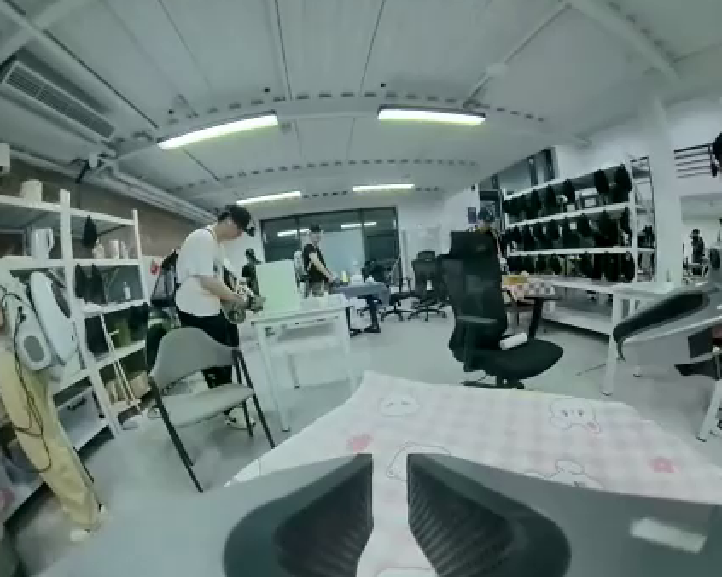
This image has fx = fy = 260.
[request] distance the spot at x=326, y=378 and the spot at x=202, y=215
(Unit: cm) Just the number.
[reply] 422.8
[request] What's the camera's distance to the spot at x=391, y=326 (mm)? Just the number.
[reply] 4038
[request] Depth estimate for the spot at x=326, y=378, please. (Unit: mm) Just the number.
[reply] 2310
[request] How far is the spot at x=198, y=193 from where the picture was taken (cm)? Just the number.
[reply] 417.1
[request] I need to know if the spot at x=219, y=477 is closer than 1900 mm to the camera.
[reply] Yes
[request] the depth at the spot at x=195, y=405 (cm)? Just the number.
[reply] 108.6
